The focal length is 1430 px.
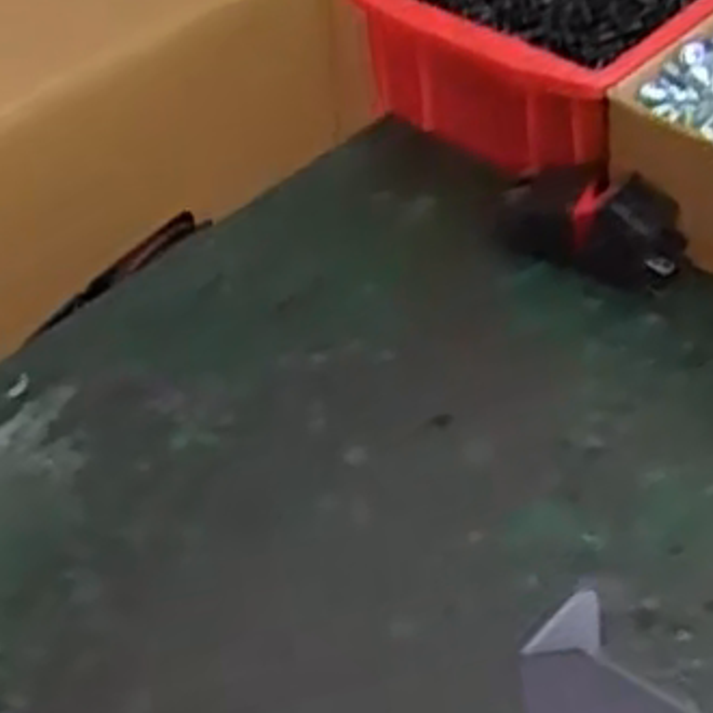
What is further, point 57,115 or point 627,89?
point 57,115

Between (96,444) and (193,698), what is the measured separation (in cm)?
11.1

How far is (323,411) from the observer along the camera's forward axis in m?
0.471

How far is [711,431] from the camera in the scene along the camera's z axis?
441 millimetres

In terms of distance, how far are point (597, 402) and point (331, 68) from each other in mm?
512

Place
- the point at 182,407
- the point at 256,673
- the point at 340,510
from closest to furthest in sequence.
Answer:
the point at 256,673, the point at 340,510, the point at 182,407

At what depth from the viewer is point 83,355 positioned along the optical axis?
512 mm

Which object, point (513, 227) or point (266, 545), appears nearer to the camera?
point (266, 545)

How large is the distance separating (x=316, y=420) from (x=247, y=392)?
0.102 ft

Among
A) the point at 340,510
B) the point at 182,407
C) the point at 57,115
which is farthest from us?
the point at 57,115

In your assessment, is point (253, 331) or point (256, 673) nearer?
point (256, 673)

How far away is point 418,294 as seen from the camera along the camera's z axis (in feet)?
1.691

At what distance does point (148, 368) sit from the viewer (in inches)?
19.78

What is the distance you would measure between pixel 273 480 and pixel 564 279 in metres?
0.133

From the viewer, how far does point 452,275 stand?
52.6cm

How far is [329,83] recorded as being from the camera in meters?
0.924

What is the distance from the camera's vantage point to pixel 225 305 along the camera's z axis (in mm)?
524

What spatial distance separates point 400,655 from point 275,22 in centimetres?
59.0

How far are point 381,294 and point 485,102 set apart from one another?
0.283ft

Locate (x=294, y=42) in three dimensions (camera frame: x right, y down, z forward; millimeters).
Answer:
(-38, -197, 910)

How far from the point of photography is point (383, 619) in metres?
0.410

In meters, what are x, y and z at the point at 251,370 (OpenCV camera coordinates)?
(-0.036, 0.005, 0.495)

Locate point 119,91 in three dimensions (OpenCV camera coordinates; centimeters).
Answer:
(-14.2, -15.9, 88.2)
